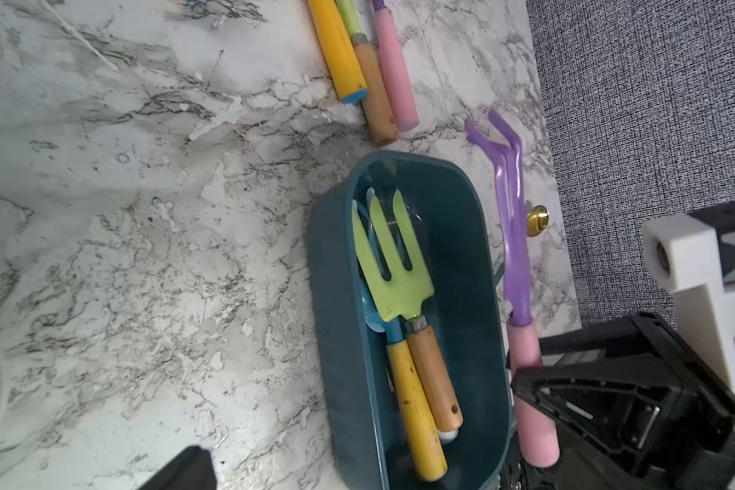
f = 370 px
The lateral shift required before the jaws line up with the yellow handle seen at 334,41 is 3.6 cm left.
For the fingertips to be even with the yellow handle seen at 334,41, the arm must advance 26.8 cm.
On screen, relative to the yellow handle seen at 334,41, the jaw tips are lower.
